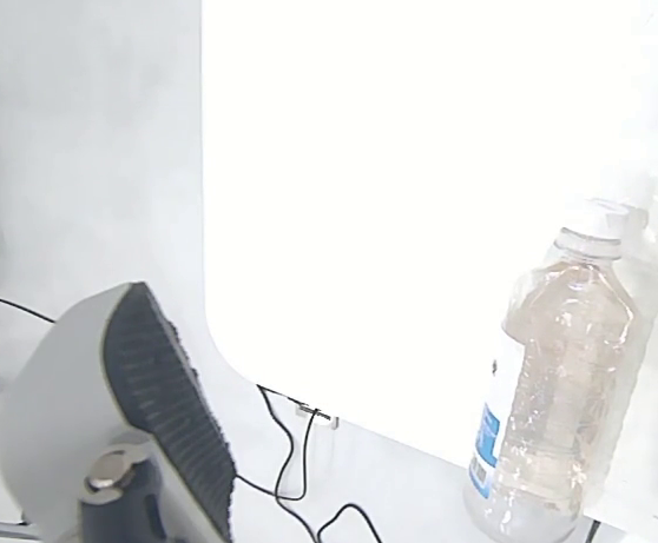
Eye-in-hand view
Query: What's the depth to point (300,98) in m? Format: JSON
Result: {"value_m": 0.357}
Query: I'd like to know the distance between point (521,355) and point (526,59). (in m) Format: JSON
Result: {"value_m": 0.147}
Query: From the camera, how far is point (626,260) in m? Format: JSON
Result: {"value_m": 0.265}
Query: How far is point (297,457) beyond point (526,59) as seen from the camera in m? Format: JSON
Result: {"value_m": 1.018}
